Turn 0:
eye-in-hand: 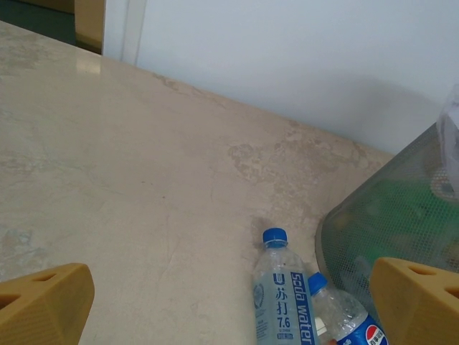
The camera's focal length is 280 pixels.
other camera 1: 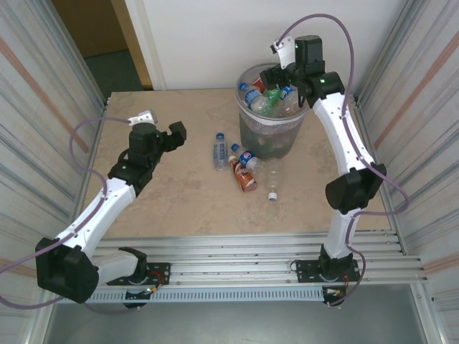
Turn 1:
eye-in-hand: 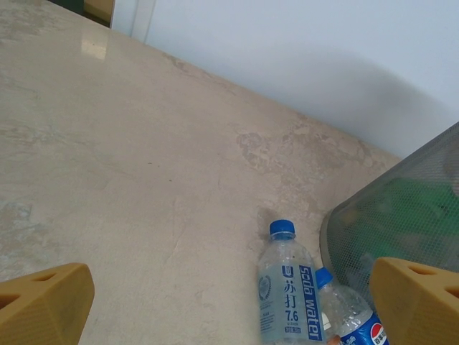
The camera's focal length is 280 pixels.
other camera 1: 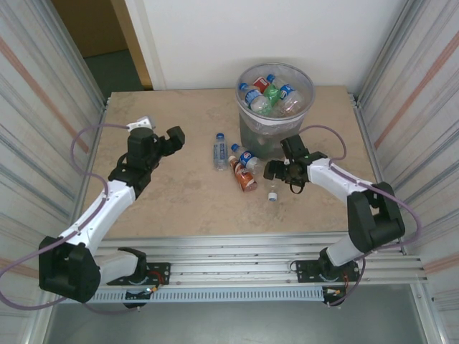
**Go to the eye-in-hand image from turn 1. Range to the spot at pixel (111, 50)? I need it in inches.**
That's 17.6 inches.

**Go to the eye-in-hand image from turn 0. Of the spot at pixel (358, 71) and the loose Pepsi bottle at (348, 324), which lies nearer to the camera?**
The loose Pepsi bottle at (348, 324) is closest.

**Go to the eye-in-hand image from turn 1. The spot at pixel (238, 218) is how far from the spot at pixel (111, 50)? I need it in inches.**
About 13.2 inches, straight-line.

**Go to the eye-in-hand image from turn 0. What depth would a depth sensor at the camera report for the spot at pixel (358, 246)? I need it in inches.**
Somewhere near 14.2 inches.

